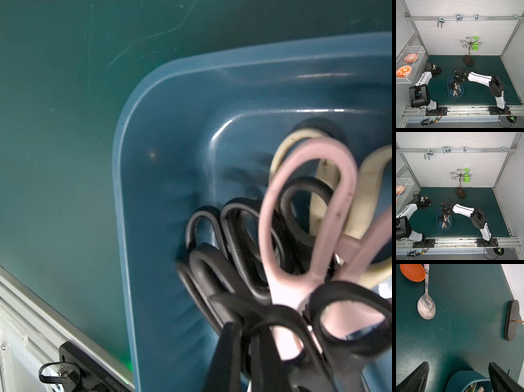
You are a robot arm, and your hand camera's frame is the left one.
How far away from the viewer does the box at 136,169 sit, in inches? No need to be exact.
Somewhere near 6 in.

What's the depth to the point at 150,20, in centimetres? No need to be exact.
Close to 20 cm.

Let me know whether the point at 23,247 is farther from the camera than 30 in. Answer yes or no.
no

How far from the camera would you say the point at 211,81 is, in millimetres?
Somewhere near 126 mm.

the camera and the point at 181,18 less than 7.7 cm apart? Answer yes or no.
no

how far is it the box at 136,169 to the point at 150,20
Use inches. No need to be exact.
Roughly 5 in in a straight line.

